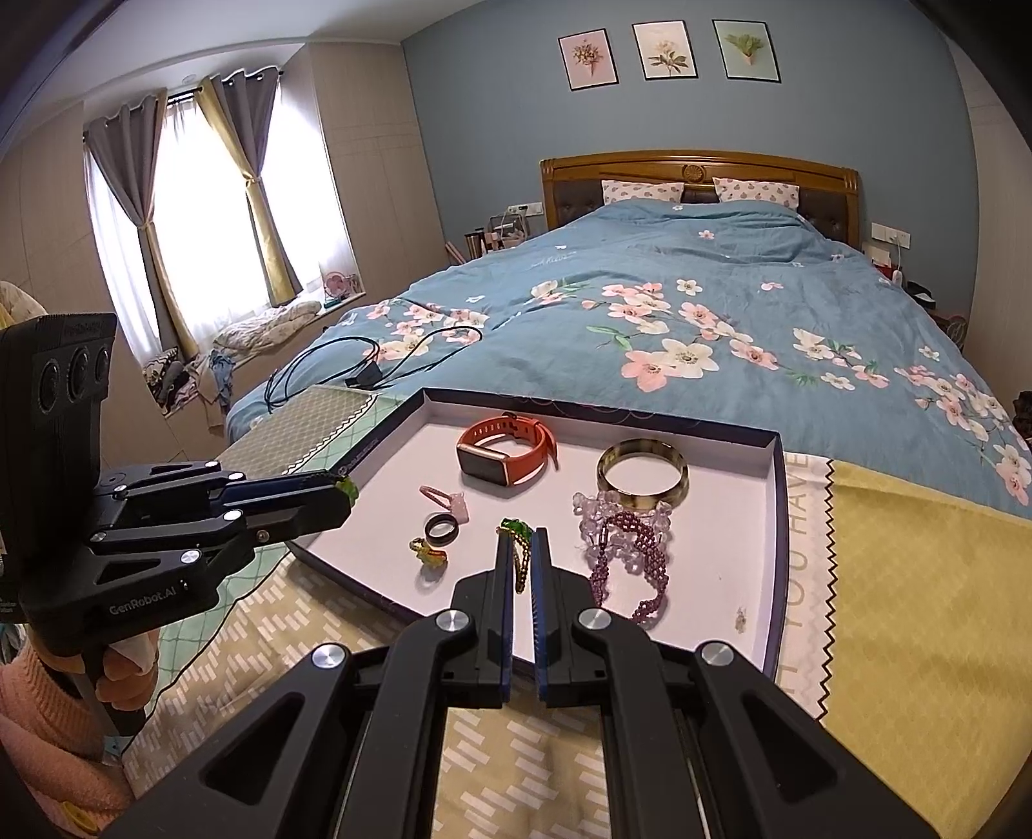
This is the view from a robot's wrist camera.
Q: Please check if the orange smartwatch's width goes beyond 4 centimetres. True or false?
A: True.
